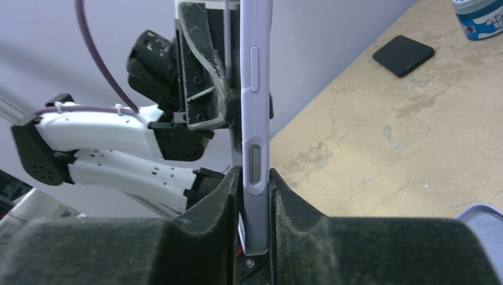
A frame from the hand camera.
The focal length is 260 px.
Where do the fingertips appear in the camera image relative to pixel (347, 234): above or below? above
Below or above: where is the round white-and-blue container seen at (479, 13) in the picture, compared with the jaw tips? above
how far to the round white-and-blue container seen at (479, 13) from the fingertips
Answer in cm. approximately 44.2 cm
